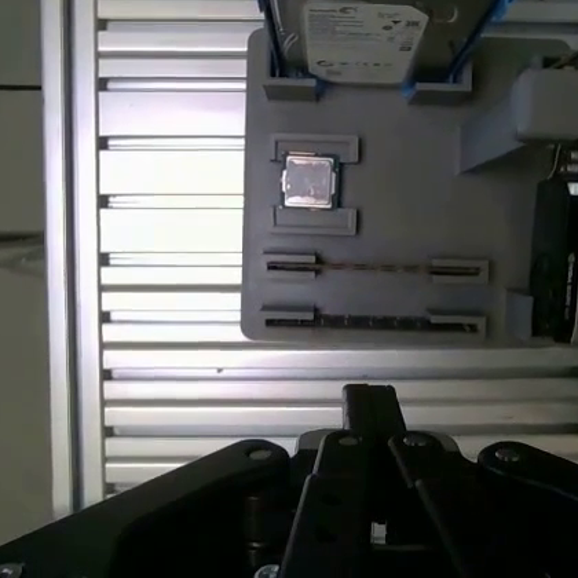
Q: Rotating the picture 90 degrees counterclockwise, which would sit farther right, the hard drive or the small square silver processor chip at (310, 175)?
A: the small square silver processor chip
B: the hard drive
A: A: the small square silver processor chip
Q: If fog creeps into the image from the bottom edge, which of the hard drive or the small square silver processor chip at (310, 175) is swallowed first?
A: the small square silver processor chip
B: the hard drive
A: A: the small square silver processor chip
